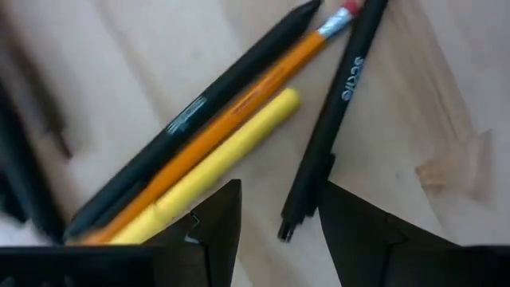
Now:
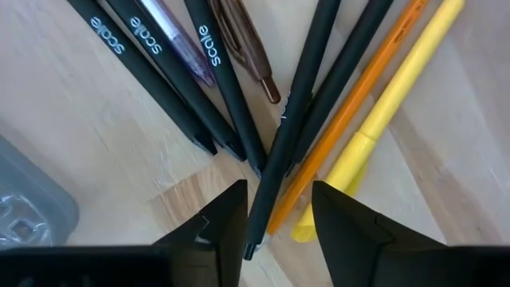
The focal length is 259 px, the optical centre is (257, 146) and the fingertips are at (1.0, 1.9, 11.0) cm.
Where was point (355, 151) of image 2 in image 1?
[145, 218]
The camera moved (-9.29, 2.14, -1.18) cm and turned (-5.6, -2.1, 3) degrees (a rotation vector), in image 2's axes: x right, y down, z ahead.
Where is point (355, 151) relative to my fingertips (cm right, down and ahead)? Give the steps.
In image 1: (145, 218)
Lens distortion: small
With the camera's turn undone = (145, 218) rotated by (5.6, 2.1, -3) degrees = (162, 196)
Parallax in x = 162 - 355 = -193 px
Pixels from centre = 162 - 257 = -95 px
Depth = (focal length × move right - pixels from centre × move ahead) / parallax = (259 × (-9.29) - (-95) × (-1.18)) / (-193) = (-2406.11 - 112.1) / (-193) = -2518.21 / (-193) = 13.0 cm
Right of the camera = (x - centre x) × depth / focal length = (355 - 257) × 13.0 / 259 = 4.9 cm
Down from the camera = (y - centre y) × depth / focal length = (151 - 146) × 13.0 / 259 = 0.3 cm
From the fingertips = (right, down, depth) - fingertips = (4.9, 0.3, 13.0) - (1.0, 1.9, 11.0) = (3.9, -1.6, 2.0) cm
Would the fingertips close on that exact spot? no
